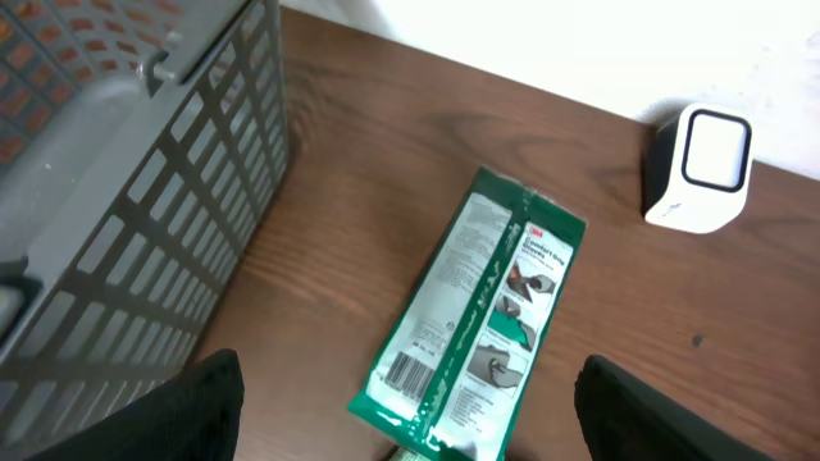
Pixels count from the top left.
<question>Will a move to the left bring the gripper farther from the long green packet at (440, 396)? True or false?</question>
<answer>True.</answer>
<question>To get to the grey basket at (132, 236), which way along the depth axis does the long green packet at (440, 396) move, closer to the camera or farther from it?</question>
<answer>Closer.</answer>
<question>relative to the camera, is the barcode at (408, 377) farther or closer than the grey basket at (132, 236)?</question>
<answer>Farther.</answer>
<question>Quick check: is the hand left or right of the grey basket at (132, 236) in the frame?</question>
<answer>Right.</answer>
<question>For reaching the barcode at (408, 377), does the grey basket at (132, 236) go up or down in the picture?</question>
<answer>Down.</answer>
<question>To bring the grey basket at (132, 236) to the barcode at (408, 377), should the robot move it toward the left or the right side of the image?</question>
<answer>Right.</answer>
